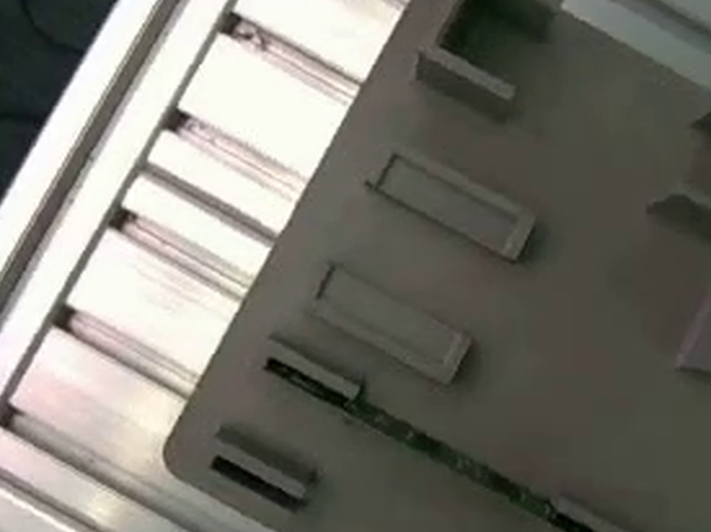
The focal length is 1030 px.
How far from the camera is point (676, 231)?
35.2cm

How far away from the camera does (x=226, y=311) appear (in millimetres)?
365

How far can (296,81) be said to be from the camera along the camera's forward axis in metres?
0.366

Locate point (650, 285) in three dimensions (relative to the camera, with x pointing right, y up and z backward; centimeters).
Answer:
(10.3, -0.7, -35.2)

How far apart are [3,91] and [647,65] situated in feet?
3.284

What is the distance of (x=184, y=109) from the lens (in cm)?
36.6

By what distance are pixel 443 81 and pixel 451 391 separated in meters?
0.106

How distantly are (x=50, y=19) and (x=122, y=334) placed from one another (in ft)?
3.068

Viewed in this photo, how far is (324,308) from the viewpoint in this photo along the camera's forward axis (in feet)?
1.130

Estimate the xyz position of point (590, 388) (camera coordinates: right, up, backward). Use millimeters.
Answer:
(82, -42, -352)

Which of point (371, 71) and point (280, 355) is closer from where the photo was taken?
point (280, 355)

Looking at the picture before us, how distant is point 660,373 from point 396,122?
0.415ft

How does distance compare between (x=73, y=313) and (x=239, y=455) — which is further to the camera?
(x=73, y=313)

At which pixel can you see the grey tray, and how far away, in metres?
[634,311], 0.352 metres

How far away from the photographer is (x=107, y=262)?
1.206ft

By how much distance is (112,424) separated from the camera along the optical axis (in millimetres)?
366

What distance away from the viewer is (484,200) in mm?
343
